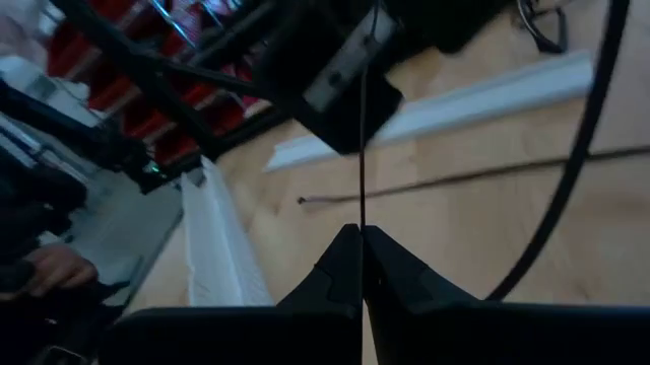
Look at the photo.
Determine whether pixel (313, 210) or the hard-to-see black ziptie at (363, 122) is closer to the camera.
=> hard-to-see black ziptie at (363, 122)
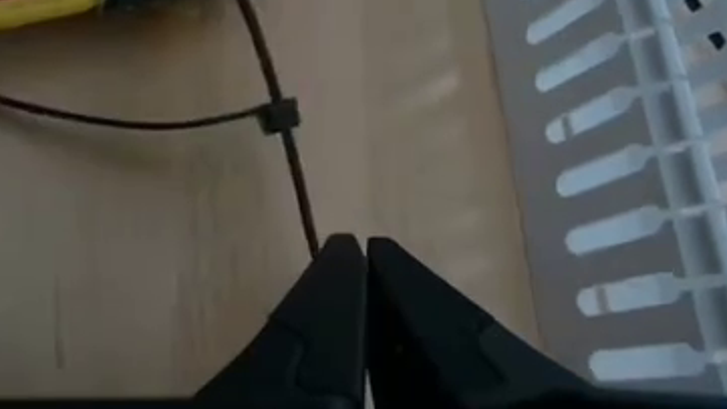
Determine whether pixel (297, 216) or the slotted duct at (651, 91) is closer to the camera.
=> pixel (297, 216)
